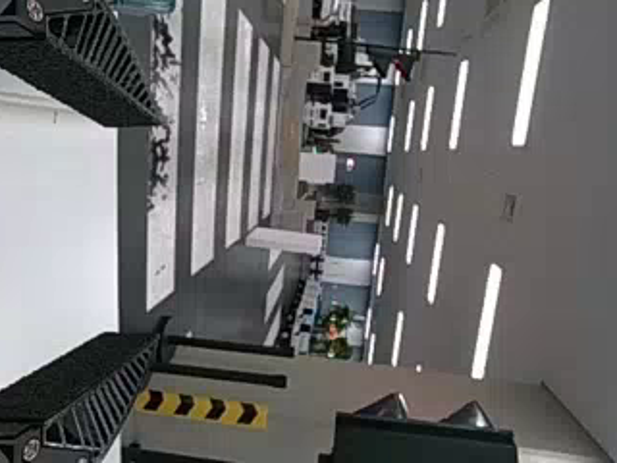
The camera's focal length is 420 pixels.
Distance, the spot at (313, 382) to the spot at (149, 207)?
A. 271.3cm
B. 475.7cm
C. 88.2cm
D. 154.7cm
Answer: D.
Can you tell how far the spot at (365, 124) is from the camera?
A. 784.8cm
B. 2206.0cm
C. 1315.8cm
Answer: C.
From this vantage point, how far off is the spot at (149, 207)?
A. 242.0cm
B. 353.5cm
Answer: A.
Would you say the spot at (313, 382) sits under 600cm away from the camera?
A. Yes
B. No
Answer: A.
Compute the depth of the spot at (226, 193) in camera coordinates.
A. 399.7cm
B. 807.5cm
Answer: A.
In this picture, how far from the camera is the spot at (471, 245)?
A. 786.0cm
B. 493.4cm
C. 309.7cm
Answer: B.
